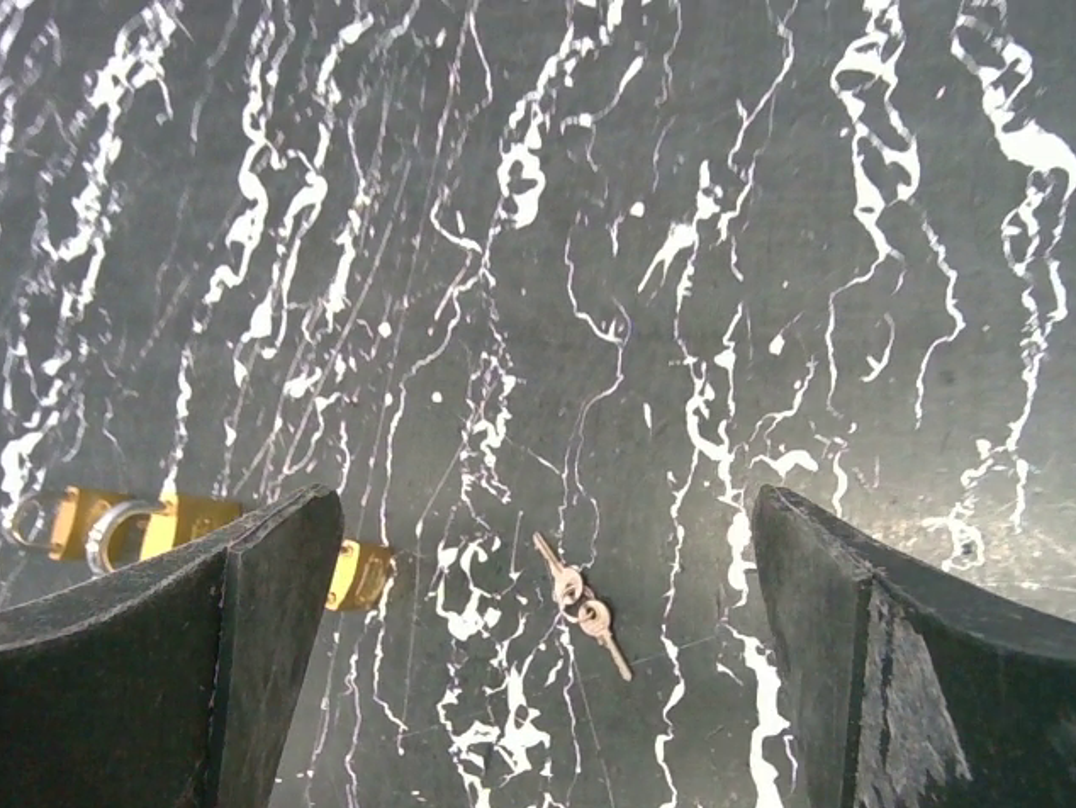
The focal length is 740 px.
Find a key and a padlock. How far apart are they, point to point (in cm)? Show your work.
Key: pixel (593, 615), depth ≈ 29.5 cm
Padlock: pixel (362, 564), depth ≈ 31.5 cm
Difference in the image plane ≈ 10.0 cm
Depth difference = 31.5 - 29.5 = 2.0 cm
Total distance = sqrt(difference in the image plane^2 + depth difference^2) = sqrt(10.0^2 + 2.0^2) = 10.2 cm
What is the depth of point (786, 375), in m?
0.29
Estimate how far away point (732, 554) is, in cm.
28.5
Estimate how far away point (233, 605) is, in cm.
10.3
